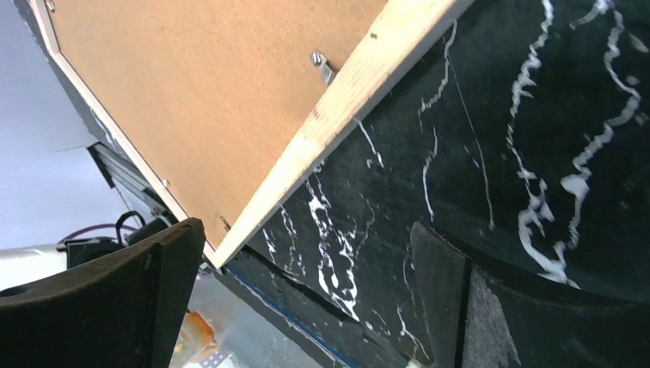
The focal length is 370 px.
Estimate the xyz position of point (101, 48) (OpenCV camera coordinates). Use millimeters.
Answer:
(-213, -129, 351)

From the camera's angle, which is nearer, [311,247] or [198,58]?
[198,58]

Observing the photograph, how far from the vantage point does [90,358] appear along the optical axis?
0.08 meters

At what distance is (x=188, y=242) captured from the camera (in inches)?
5.20

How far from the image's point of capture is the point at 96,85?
1.403 feet

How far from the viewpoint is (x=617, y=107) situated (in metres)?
0.10

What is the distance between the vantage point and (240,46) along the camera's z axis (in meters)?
0.20

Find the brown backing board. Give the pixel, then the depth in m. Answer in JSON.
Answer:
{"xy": [218, 76], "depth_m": 0.230}

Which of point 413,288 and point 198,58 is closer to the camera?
point 413,288

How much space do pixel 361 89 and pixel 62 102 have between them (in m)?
0.68

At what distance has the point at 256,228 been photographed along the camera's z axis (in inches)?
12.64

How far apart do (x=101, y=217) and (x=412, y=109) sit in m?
0.79

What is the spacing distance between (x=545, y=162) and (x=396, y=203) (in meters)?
0.07

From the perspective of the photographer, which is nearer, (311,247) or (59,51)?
(311,247)

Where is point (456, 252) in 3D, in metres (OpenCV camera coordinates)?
(0.036, 0.019, 0.102)

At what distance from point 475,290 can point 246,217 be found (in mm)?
255

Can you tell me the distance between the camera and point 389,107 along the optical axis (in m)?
0.16

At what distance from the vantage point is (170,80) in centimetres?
28.1
